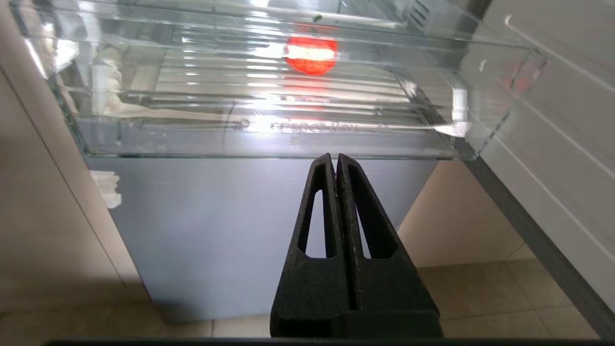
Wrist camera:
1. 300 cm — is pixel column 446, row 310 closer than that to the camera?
Yep
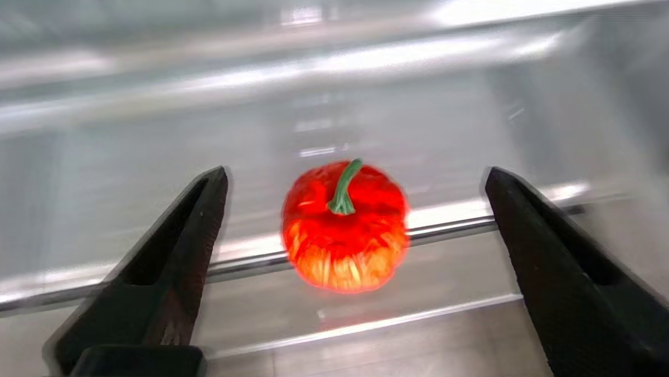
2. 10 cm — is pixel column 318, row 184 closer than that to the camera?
Nope
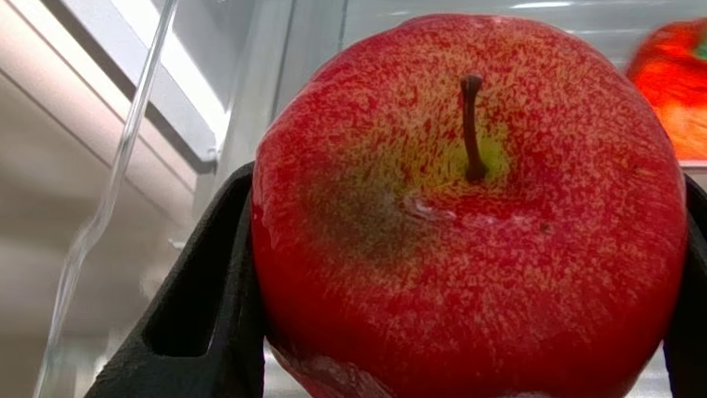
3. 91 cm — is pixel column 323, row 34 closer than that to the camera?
Yep
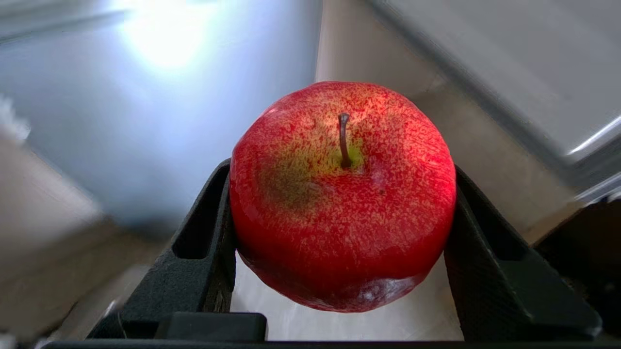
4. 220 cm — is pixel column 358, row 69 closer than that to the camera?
Yep
